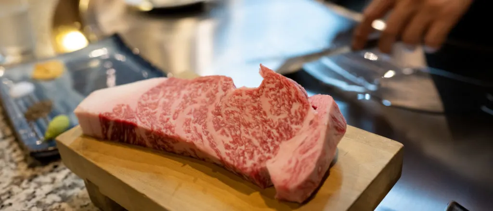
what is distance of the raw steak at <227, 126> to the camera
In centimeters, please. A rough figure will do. Relative to the camera, the raw steak at <227, 126> sits at a depth of 47 cm.
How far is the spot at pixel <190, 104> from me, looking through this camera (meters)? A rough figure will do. The estimated depth of the spot at pixel <190, 104> from the camera is 0.49 m.
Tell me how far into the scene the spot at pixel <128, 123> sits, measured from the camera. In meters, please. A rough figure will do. Measured from the camera, the spot at pixel <128, 123> is 0.49 m away.
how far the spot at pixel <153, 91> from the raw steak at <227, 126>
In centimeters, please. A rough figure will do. The real-world distance between the spot at pixel <153, 91> and the raw steak at <227, 126> is approximately 9 cm.
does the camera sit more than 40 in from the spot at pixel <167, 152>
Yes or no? no
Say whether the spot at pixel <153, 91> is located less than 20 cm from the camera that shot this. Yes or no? no
